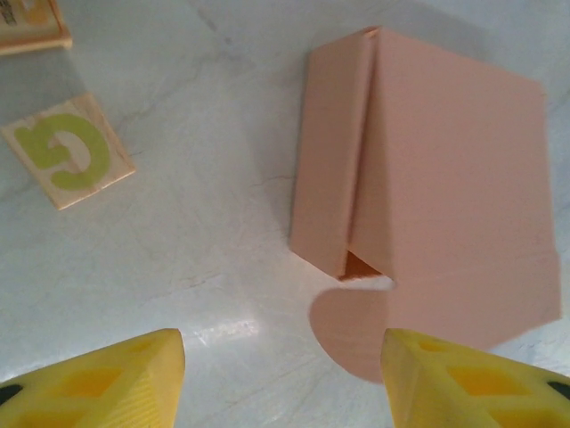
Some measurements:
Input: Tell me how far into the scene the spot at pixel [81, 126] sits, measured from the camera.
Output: 11.6 centimeters or so.
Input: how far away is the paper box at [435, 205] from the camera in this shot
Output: Somewhere near 14.9 centimeters.
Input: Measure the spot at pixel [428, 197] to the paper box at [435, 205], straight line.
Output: Close to 0.6 centimeters.
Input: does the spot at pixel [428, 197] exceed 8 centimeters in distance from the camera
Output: yes
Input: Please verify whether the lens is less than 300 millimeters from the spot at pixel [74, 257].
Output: yes
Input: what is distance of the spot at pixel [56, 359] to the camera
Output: 14.2 centimeters from the camera.
